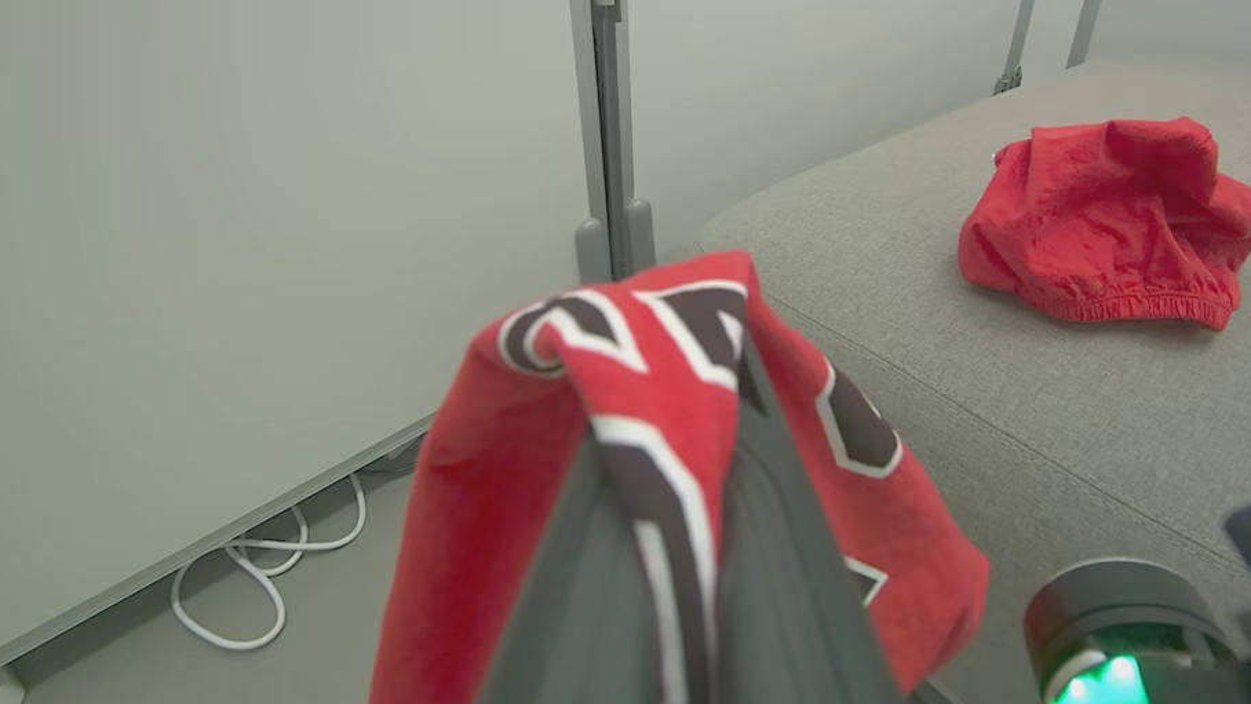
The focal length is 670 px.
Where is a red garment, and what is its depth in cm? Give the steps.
Location: (1111, 232)
Endpoints: (1109, 318), (1121, 120)
Size in the image = sqrt((1121 - 1109)^2 + (318 - 120)^2) = 198 px
Physical size ≈ 12.3 cm
Distance = focal length * physical size / size in the image = 670 * 12.3 / 198 = 41.6 cm
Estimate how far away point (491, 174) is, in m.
0.707
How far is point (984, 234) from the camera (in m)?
0.445
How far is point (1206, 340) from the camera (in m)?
0.419
